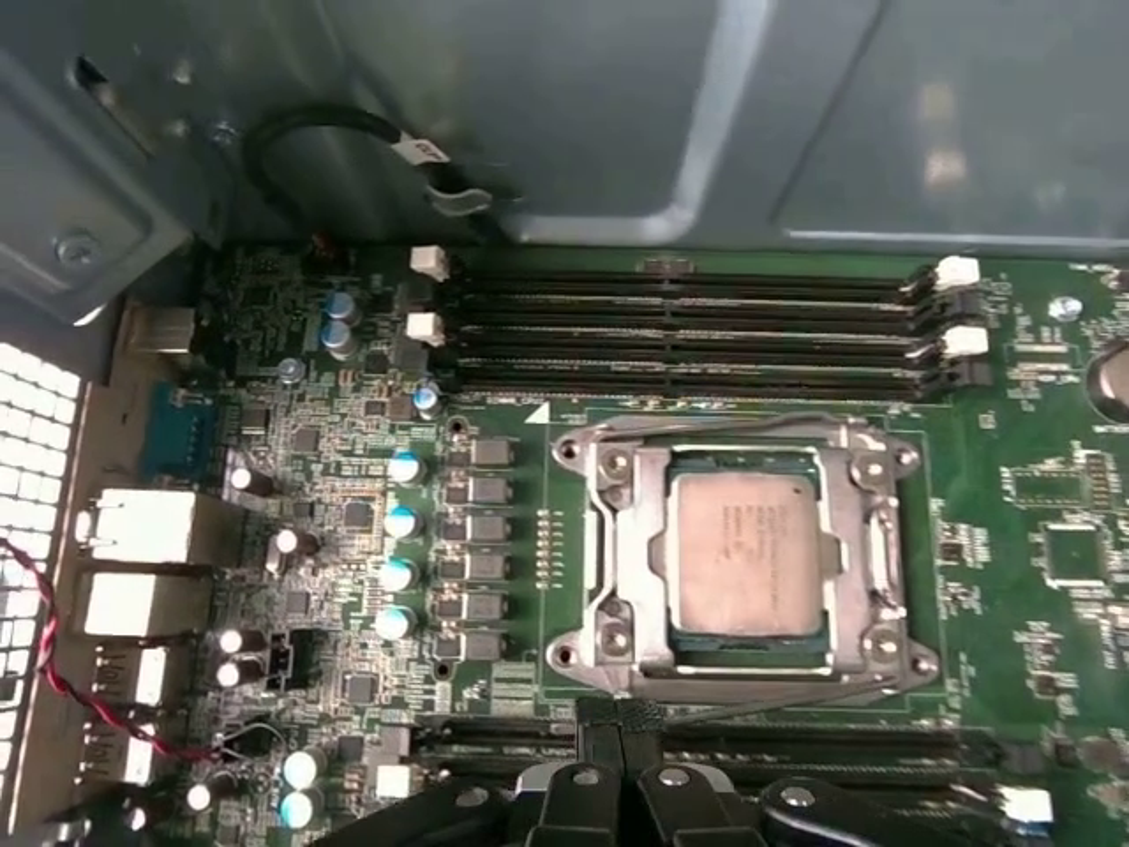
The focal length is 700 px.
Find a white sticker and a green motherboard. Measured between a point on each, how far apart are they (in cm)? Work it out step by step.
White sticker: at (417, 150), depth ~ 17.2 cm
Green motherboard: at (1013, 516), depth ~ 19.2 cm
Gap in the image plane ~ 18.6 cm
Depth gap = 19.2 - 17.2 = 2.0 cm
Total distance = sqrt(gap in the image plane**2 + depth gap**2) = sqrt(18.6**2 + 2.0**2) = 18.7 cm
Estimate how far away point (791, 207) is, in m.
0.190
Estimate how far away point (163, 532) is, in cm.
16.3
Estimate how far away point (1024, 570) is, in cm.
18.8
